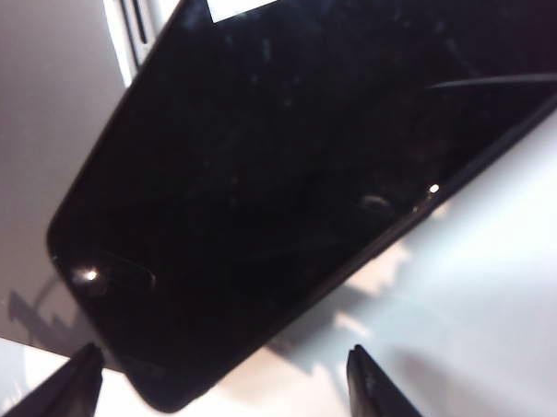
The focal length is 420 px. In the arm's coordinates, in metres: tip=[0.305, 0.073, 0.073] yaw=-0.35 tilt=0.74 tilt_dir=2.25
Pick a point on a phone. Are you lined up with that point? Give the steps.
Phone: at (317, 162)
Going straight down, the gripper lands at: (282, 326)
Offset right in the picture ≈ 0.008 m
Offset up in the picture ≈ 0.045 m
Picture right, in the arm's axes = (cos(yaw), sin(yaw)) = (cos(-0.35), sin(-0.35)) = (0.939, -0.343)
Picture up, in the arm's axes = (-sin(yaw), cos(yaw)) = (0.343, 0.939)
Move = offset right * picture right + offset up * picture up = 0.008 * (0.939, -0.343) + 0.045 * (0.343, 0.939) = (0.023, 0.040) m
New position = tip + move = (0.305, 0.073) + (0.023, 0.040) = (0.328, 0.113) m
Length of the move = sqrt(0.023^2 + 0.040^2) = 0.046 m
Lined up (within 0.02 m)? 0.046 >= 0.02, so no
